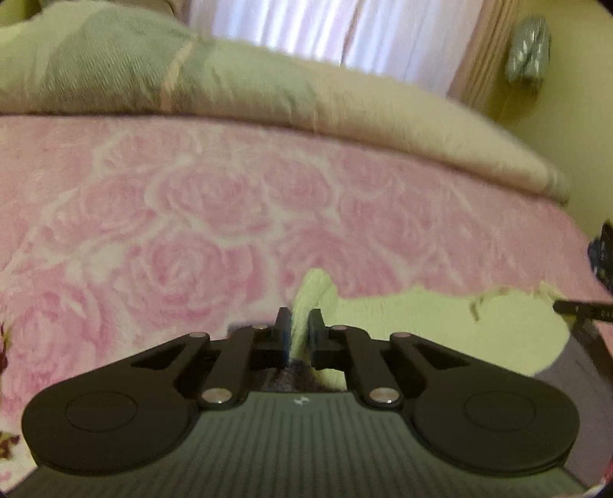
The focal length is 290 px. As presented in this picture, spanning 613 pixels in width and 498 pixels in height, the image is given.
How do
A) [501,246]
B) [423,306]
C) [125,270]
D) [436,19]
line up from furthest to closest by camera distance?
[436,19], [501,246], [423,306], [125,270]

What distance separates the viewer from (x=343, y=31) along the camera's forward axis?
1.33 m

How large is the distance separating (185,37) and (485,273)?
761mm

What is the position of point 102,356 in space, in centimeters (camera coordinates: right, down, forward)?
(-12.4, 7.2, 13.4)

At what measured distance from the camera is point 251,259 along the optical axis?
236 mm

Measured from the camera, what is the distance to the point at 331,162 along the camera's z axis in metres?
0.43

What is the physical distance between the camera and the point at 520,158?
67.0 centimetres

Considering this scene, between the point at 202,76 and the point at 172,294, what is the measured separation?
0.41 metres

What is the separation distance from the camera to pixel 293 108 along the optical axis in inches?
18.52

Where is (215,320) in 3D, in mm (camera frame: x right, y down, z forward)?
(-59, 54, 182)

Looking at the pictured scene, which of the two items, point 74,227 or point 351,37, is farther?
point 351,37

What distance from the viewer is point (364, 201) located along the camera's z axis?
0.37 metres

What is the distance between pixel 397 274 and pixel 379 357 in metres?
0.21

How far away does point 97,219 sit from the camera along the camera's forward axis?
0.721 ft

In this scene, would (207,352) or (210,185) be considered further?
(210,185)

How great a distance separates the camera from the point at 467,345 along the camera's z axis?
18.9 cm

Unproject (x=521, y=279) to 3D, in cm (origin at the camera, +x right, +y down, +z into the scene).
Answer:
(32.8, 5.7, 32.9)

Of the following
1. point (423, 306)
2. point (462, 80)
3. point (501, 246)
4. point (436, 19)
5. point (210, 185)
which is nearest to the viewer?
point (423, 306)

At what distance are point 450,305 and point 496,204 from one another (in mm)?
469

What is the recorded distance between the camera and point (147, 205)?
254mm

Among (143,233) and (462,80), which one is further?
(462,80)

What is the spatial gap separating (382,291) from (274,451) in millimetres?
218

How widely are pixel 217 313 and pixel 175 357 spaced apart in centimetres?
11.1
